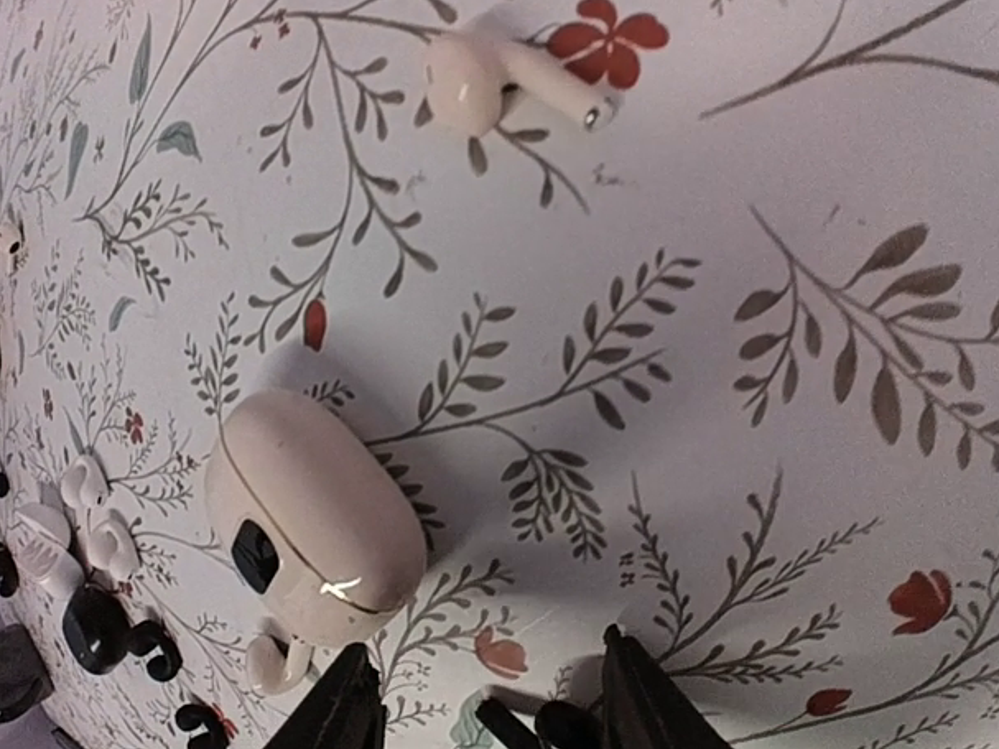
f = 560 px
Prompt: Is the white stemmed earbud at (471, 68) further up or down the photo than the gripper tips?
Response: up

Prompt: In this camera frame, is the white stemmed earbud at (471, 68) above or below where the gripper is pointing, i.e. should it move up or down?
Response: up

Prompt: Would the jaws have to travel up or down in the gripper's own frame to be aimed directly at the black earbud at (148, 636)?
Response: down

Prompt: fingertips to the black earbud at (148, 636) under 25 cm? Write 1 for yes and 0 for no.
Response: 1

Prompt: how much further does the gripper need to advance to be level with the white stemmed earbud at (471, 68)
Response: 2.8 cm

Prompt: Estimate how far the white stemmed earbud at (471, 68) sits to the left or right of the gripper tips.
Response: left 0.3 cm

